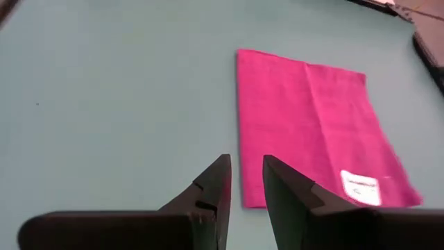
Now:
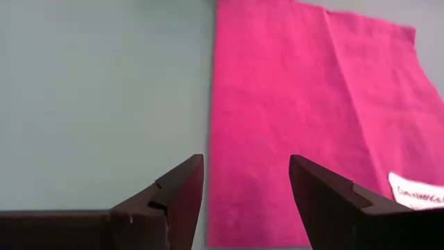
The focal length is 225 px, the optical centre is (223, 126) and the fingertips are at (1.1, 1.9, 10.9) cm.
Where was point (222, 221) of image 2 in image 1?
[250, 194]
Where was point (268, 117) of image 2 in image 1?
[274, 139]
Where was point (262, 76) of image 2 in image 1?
[270, 112]
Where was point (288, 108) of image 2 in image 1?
[286, 133]
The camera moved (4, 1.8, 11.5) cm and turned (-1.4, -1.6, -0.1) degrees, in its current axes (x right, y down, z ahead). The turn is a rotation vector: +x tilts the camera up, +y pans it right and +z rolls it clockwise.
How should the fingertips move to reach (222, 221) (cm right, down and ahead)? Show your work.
In image 1: (250, 194)
Lens distortion: small
With the camera's turn undone = (250, 194) rotated by (1.4, 1.6, 0.1) degrees = (256, 188)
Shift in x = 256 − 222 = 34 px
Pixels from centre = 256 − 223 = 33 px
Depth = (focal length × move right − pixels from centre × move ahead) ÷ shift = (225 × 4 − 33 × 11.5) ÷ 34 = (900 − 379.5) ÷ 34 = 520.5 ÷ 34 = 15.3 cm
Right of the camera = (x − centre x) × depth ÷ focal length = (222 − 223) × 15.3 ÷ 225 = -0.1 cm
Down from the camera = (y − centre y) × depth ÷ focal length = (221 − 126) × 15.3 ÷ 225 = 6.5 cm
From the fingertips = (right, down, depth) − fingertips = (-0.1, 6.5, 15.3) − (1.1, 1.9, 10.9) = (-1.2, 4.6, 4.4) cm
Is that point where the fingertips would close? no
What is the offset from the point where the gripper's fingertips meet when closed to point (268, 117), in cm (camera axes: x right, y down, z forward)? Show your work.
In image 1: (274, 139)
Lens distortion: small
With the camera's turn undone = (274, 139) rotated by (1.4, 1.6, 0.1) degrees = (281, 134)
Shift in y = 134 − 117 = 17 px
Pixels from centre = 134 − 126 = 8 px
Depth = (focal length × move down − pixels from centre × move ahead) ÷ shift = (225 × 1.8 − 8 × 11.5) ÷ 17 = (405 − 92) ÷ 17 = 313 ÷ 17 = 18.4 cm
Right of the camera = (x − centre x) × depth ÷ focal length = (268 − 223) × 18.4 ÷ 225 = 3.7 cm
Down from the camera = (y − centre y) × depth ÷ focal length = (117 − 126) × 18.4 ÷ 225 = -0.7 cm
From the fingertips = (right, down, depth) − fingertips = (3.7, -0.7, 18.4) − (1.1, 1.9, 10.9) = (2.6, -2.6, 7.5) cm
Is that point where the fingertips would close? no
